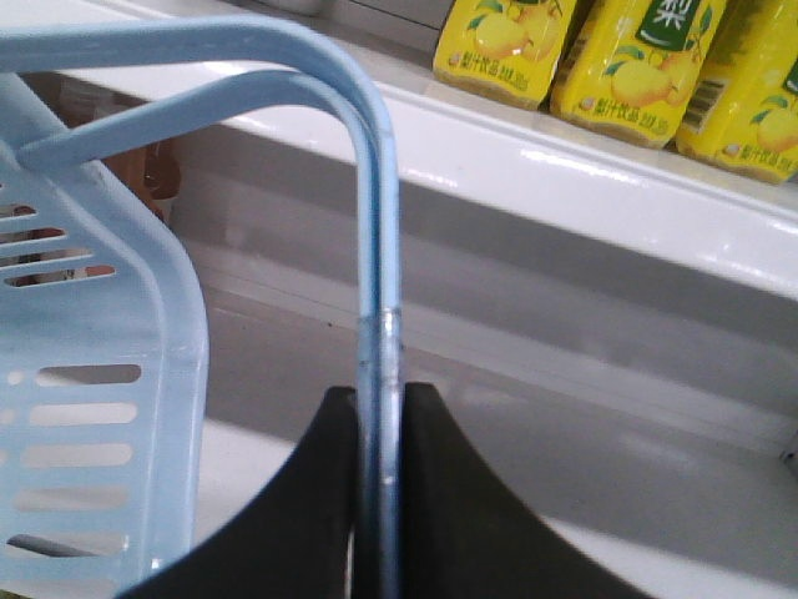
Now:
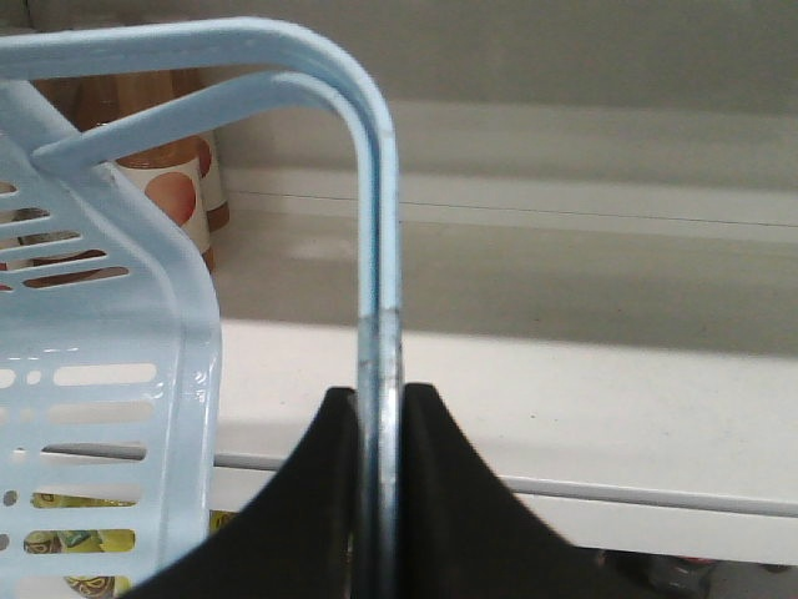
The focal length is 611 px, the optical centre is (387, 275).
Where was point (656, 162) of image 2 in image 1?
[567, 324]
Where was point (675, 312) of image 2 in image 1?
[557, 472]
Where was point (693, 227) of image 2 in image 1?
[588, 386]
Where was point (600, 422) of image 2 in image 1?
hidden
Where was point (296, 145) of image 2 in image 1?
[245, 230]
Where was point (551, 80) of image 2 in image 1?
[492, 232]
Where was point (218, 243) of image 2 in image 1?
hidden
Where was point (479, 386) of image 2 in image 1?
hidden
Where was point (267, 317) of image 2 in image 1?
hidden
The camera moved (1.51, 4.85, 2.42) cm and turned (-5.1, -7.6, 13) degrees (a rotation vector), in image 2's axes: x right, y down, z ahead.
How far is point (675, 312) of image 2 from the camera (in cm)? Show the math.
Same point in image 1: (557, 472)
Lens distortion: small
Corrected for the turn = (557, 472) rotated by (5.1, 7.6, -13) degrees = (679, 369)
Parallax in y = 369 − 312 = 57 px
Pixels from centre = 369 − 275 = 94 px
Depth = (focal length × move down − pixels from centre × move ahead) ÷ parallax = (611 × 4.85 − 94 × 2.42) ÷ 57 = (2963.35 − 227.48) ÷ 57 = 2735.87 ÷ 57 = 48.0 cm
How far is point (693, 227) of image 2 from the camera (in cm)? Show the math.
Same point in image 1: (588, 386)
Lens distortion: small
Corrected for the turn = (588, 386) rotated by (5.1, 7.6, -13) degrees = (695, 276)
Parallax in y = 276 − 227 = 49 px
Pixels from centre = 276 − 275 = 1 px
Depth = (focal length × move down − pixels from centre × move ahead) ÷ parallax = (611 × 4.85 − 1 × 2.42) ÷ 49 = (2963.35 − 2.42) ÷ 49 = 2960.93 ÷ 49 = 60.4 cm
